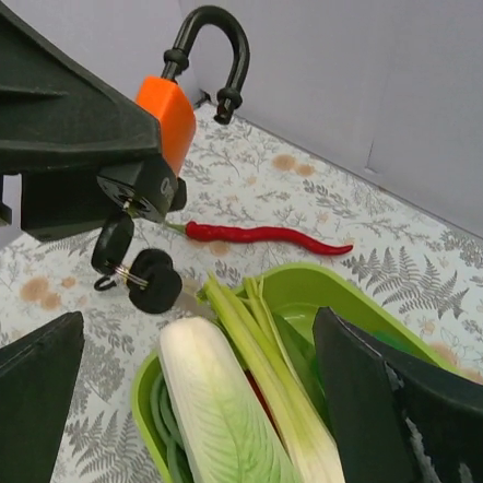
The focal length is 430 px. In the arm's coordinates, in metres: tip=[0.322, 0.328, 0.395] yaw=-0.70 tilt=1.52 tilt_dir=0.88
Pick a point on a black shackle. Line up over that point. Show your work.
Black shackle: at (208, 15)
Spot straight below the gripper: (254, 470)
Error right in the picture ~ 0.014 m (as if seen from straight overhead; perspective puts the point's pixel left of the landing spot)
Error up in the picture ~ 0.095 m
Picture right, in the arm's axes = (cos(yaw), sin(yaw)) = (cos(-0.70), sin(-0.70)) = (0.765, -0.644)
Picture up, in the arm's axes = (-sin(yaw), cos(yaw)) = (0.644, 0.765)
Move = error right * picture right + error up * picture up = 0.014 * (0.765, -0.644) + 0.095 * (0.644, 0.765) = (0.072, 0.064) m
Goal = tip + move = (0.322, 0.328) + (0.072, 0.064) = (0.394, 0.392) m
Length of the move = sqrt(0.072**2 + 0.064**2) = 0.096 m
Lined up to begin with (within 0.02 m)? 0.096 >= 0.02, so no
